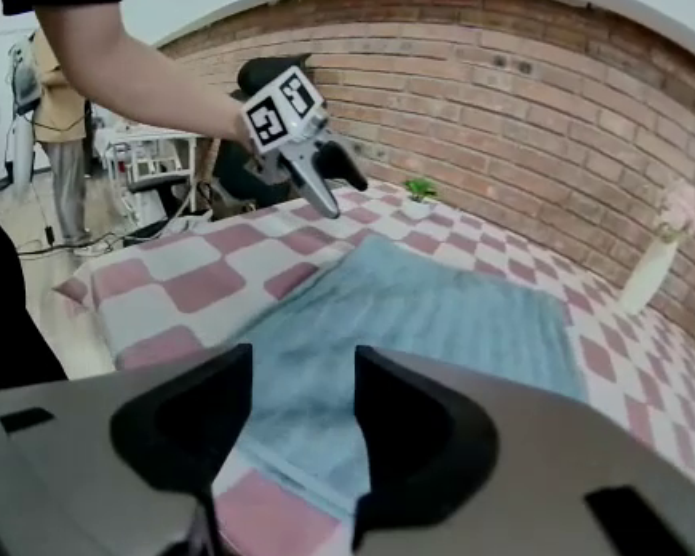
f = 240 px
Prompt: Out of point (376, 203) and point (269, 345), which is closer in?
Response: Point (269, 345)

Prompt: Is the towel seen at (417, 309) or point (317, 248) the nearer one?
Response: The towel seen at (417, 309)

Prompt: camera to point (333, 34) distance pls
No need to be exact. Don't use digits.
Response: Sixty-one centimetres

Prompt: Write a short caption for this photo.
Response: A gripper camera looks over a table by a brick wall as someone's arm extends another gripper above it.

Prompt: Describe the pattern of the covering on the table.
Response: The table is covered with a pink and white checkered tablecloth.

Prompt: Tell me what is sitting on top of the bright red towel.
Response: There is no bright red towel in view; the towel spread on the table is blue.

